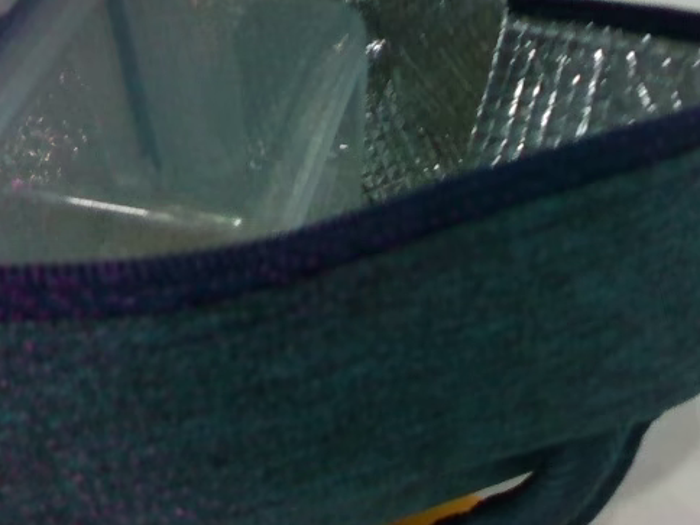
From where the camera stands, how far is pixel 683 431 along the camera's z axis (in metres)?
0.270

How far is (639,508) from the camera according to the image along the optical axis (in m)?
0.255

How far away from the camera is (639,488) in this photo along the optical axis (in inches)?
10.16

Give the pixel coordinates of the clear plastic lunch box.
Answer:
(136, 123)

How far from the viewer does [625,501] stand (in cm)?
25.6

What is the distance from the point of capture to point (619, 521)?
0.252 meters

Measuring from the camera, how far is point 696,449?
0.267 meters

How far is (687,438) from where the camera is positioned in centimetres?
26.9
